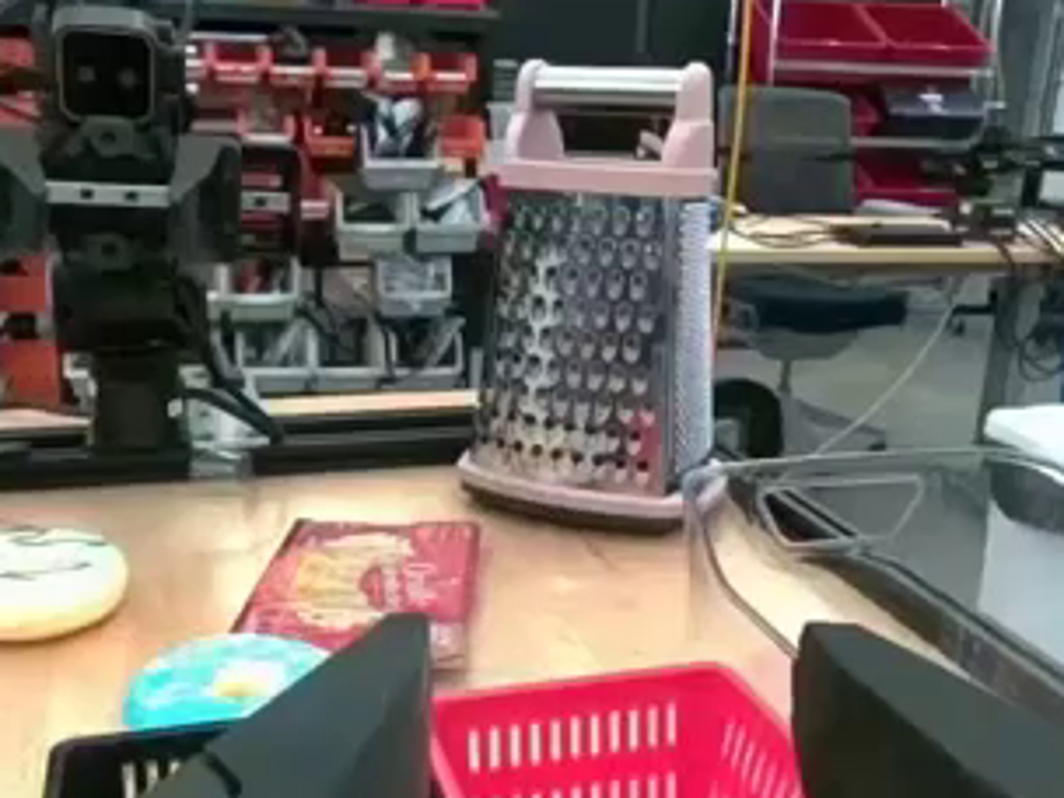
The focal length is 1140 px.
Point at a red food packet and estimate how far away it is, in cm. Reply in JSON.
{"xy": [348, 575], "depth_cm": 58.3}
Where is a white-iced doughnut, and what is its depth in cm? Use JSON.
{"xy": [40, 579], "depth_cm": 51.5}
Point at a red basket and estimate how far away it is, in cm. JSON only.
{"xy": [932, 36], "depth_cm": 460.6}
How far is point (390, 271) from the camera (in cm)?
237.2
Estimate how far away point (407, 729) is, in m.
0.09
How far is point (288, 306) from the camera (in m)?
2.37
